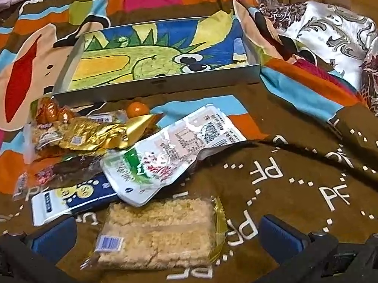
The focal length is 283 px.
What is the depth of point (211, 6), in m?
0.60
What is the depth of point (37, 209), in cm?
25.3
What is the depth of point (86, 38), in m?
0.59
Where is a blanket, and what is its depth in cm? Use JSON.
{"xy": [296, 191], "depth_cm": 22.6}
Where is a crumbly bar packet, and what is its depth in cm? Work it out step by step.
Location: (161, 238)
Edges: (98, 237), (225, 231)
Size in the image = √((225 − 98)² + (237 − 231)²) = 127 px
Actual size ≈ 10.1 cm
Distance from the camera = focal length × actual size ÷ size in the image = 283 × 10.1 ÷ 127 = 22.5 cm
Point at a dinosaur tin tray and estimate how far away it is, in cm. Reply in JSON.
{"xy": [161, 86], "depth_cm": 42.5}
